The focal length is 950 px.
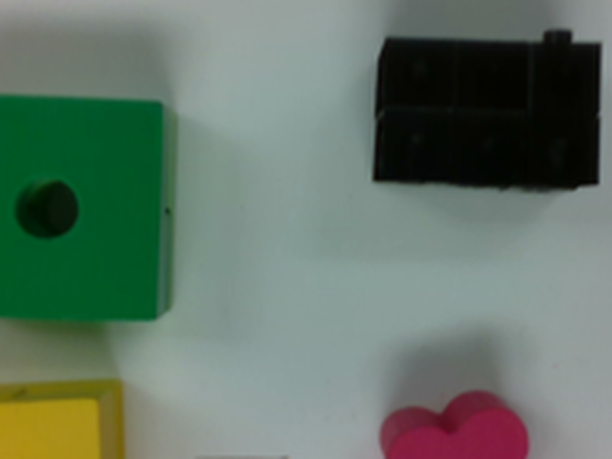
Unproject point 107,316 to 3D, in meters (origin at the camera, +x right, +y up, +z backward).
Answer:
(-0.054, -0.024, -0.261)

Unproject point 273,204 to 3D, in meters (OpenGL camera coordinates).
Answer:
(-0.010, 0.008, -0.289)

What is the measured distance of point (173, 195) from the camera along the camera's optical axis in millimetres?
283

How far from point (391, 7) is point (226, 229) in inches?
3.26

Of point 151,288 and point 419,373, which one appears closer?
point 151,288

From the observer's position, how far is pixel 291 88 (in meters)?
0.288

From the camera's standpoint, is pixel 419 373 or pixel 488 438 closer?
pixel 488 438

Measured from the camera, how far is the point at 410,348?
290mm

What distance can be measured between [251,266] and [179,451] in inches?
2.35

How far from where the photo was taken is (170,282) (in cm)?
28.3

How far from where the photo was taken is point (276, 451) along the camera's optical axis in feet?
0.956

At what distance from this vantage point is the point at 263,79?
0.288 m

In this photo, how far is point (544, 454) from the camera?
11.43 inches

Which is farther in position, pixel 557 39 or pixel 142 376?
pixel 142 376

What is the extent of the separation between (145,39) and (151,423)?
0.378 ft

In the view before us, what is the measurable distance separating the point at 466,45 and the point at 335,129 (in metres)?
0.053

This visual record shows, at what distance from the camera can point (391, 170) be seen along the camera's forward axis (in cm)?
25.4

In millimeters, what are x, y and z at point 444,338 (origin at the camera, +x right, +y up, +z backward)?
(42, -33, -290)

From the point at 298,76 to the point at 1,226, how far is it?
0.312 feet

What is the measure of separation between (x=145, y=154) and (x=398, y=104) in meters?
0.070

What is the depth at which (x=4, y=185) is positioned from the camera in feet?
0.855
